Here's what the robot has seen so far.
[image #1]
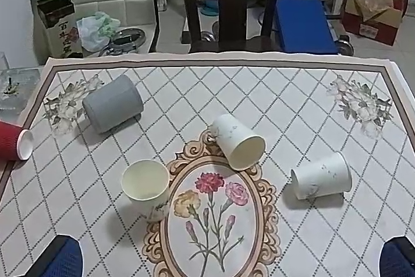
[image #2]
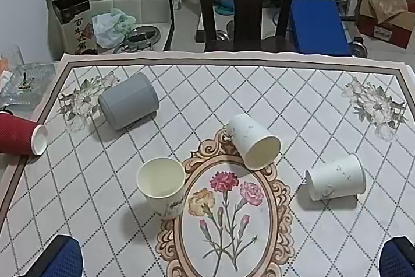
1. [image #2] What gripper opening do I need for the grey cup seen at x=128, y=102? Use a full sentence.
The true width of the grey cup seen at x=128, y=102 is 11.1 centimetres.
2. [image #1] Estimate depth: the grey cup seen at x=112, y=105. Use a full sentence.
Along the camera's viewing axis, the grey cup seen at x=112, y=105 is 66.3 centimetres out.
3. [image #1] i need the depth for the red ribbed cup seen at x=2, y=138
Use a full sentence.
The range from the camera to the red ribbed cup seen at x=2, y=138 is 60.4 centimetres.
